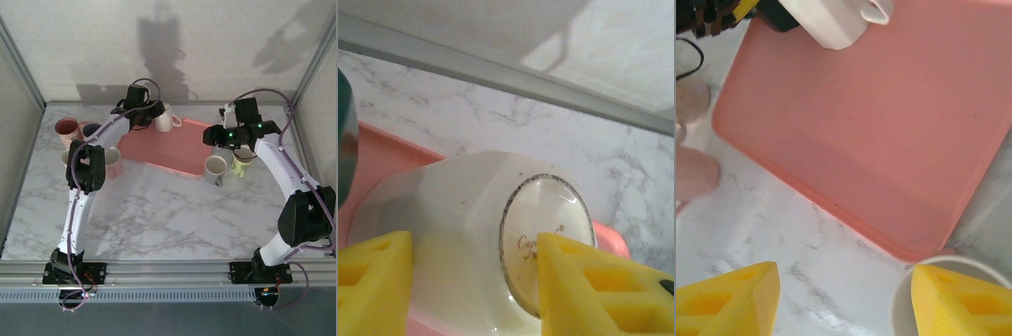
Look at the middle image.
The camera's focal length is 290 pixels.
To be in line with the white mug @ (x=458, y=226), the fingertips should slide 0.5 cm left.
